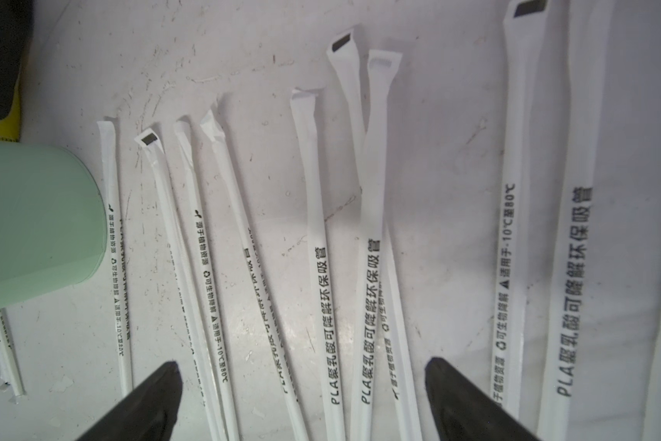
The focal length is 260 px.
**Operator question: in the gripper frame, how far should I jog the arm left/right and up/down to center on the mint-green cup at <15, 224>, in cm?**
Move 16 cm to the left and 2 cm up.

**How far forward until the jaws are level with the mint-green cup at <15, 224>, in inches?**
3 in or so.

